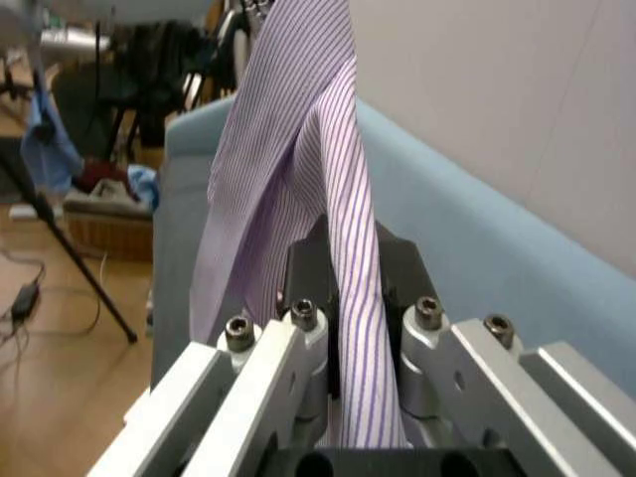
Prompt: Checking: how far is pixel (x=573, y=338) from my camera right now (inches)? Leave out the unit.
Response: 20.7

